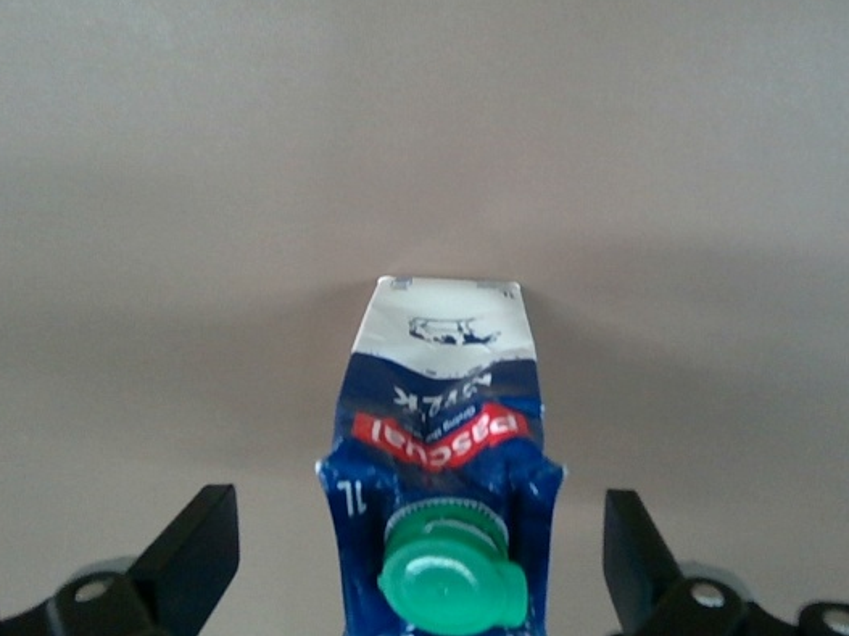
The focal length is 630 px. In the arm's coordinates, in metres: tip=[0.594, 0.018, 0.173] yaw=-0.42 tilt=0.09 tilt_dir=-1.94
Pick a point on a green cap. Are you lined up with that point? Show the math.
Green cap: at (451, 582)
Going straight down, the gripper lands at: (426, 504)
Error right in the image ≈ 0.007 m
Error up in the image ≈ -0.008 m
Image right, in the arm's axes = (cos(yaw), sin(yaw)) = (cos(-0.42), sin(-0.42)) = (0.913, -0.408)
Image up, in the arm's axes = (-sin(yaw), cos(yaw)) = (0.408, 0.913)
Move = error right × image right + error up × image up = 0.007 × (0.913, -0.408) + (-0.008) × (0.408, 0.913) = (0.003, -0.010) m
Goal = tip + move = (0.594, 0.018) + (0.003, -0.010) = (0.597, 0.008) m
Length of the move = √(0.003² + (-0.010)²) = 0.010 m
Lined up (within 0.02 m)? 0.010 < 0.02, so yes
